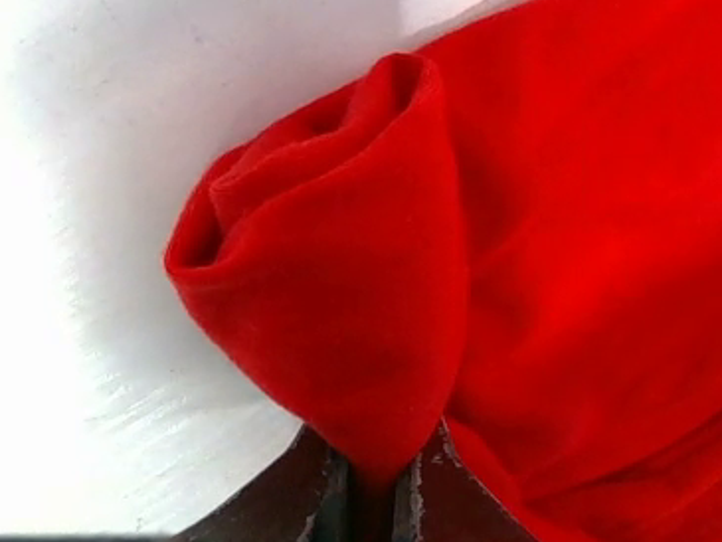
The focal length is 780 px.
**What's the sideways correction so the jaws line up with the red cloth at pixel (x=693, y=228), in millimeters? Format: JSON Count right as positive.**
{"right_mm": 62}

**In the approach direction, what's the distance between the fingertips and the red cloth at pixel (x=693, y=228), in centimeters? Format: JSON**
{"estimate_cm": 3.5}

